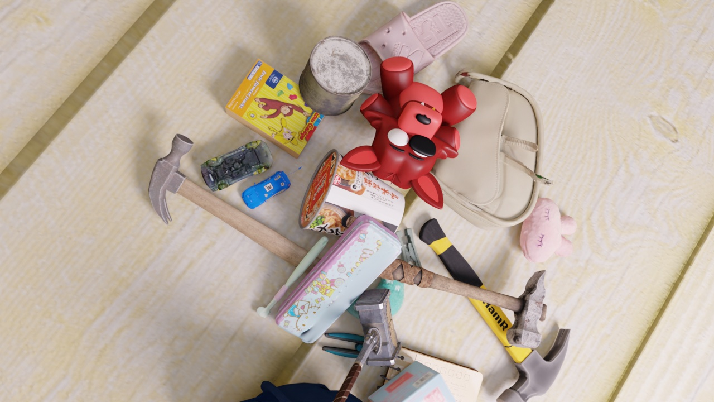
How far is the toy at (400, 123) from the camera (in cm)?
73.4
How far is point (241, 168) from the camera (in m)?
0.739
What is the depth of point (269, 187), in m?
0.734
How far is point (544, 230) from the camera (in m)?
0.816
